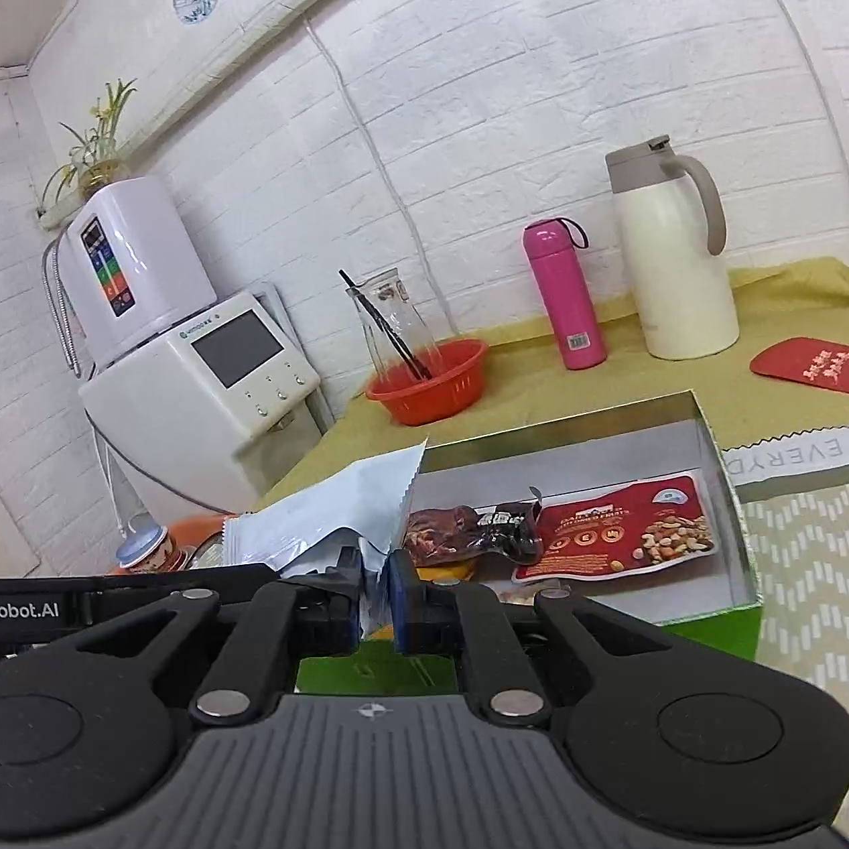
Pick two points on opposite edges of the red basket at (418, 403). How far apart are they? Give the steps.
Actual size ≈ 14.1 cm
Edge pixels: (386, 407), (482, 363)
Size in the image = √((482 - 386)² + (407 - 363)²) = 106 px
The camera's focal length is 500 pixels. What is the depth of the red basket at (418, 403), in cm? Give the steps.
Depth = focal length × actual size / size in the image = 500 × 14.1 / 106 = 66.5 cm
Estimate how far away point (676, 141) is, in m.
0.47
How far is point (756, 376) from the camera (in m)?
0.40
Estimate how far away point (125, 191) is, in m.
0.70
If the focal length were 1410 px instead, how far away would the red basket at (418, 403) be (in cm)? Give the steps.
Depth = focal length × actual size / size in the image = 1410 × 14.1 / 106 = 187.6 cm
